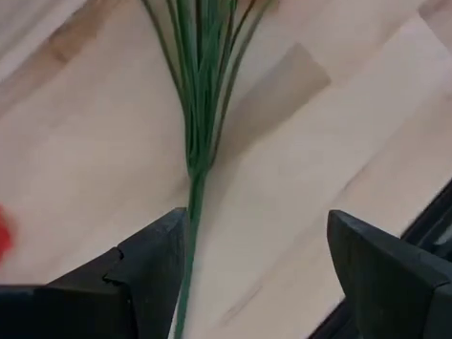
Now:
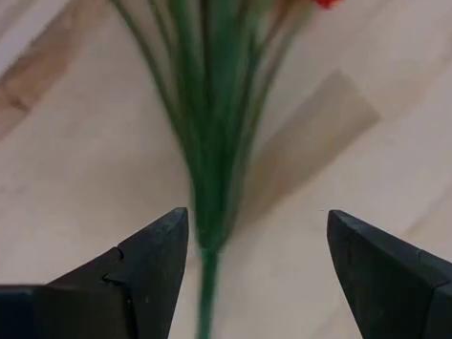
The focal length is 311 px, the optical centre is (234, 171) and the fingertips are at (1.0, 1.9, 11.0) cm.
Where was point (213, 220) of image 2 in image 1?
[200, 146]
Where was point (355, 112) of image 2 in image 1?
[311, 75]
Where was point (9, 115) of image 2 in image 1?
[51, 65]
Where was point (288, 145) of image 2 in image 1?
[261, 98]
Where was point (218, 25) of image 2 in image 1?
[208, 5]
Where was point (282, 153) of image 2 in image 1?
[256, 104]
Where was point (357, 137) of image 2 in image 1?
[314, 94]
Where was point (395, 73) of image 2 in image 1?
[342, 47]
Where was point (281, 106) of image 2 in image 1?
[255, 67]
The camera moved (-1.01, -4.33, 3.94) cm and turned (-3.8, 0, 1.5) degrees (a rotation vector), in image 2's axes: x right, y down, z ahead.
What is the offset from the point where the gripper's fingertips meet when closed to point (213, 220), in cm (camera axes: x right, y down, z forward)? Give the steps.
Same point in image 1: (200, 146)
Lens distortion: small
Without the rotation = (200, 146) rotated by (3.8, 0, -1.5) degrees = (199, 126)
Shift in y = 126 - 220 = -94 px
Pixels from centre = 126 - 171 = -45 px
Depth = (focal length * move down - pixels from centre * move ahead) / shift = (311 * (-4.33) - (-45) * 3.94) / (-94) = (-1346.63 - (-177.3)) / (-94) = -1169.33 / (-94) = 12.4 cm
Right of the camera = (x - centre x) * depth / focal length = (213 - 234) * 12.4 / 311 = -0.8 cm
Down from the camera = (y - centre y) * depth / focal length = (220 - 171) * 12.4 / 311 = 2.0 cm
Offset = (right, down, depth) - fingertips = (-0.8, 2.0, 12.4) - (1.0, 1.9, 11.0) = (-1.8, 0.1, 1.4) cm
Between the fingers? maybe
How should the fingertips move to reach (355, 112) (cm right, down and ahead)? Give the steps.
Same point in image 1: (311, 75)
Lens distortion: small
Without the rotation = (311, 75) rotated by (3.8, 0, -1.5) degrees = (310, 50)
Shift in y = 50 - 112 = -62 px
Pixels from centre = 50 - 171 = -121 px
Depth = (focal length * move down - pixels from centre * move ahead) / shift = (311 * (-4.33) - (-121) * 3.94) / (-62) = (-1346.63 - (-476.74)) / (-62) = -869.89 / (-62) = 14.0 cm
Right of the camera = (x - centre x) * depth / focal length = (355 - 234) * 14.0 / 311 = 5.4 cm
Down from the camera = (y - centre y) * depth / focal length = (112 - 171) * 14.0 / 311 = -2.7 cm
Offset = (right, down, depth) - fingertips = (5.4, -2.7, 14.0) - (1.0, 1.9, 11.0) = (4.4, -4.6, 3.0) cm
Between the fingers? no
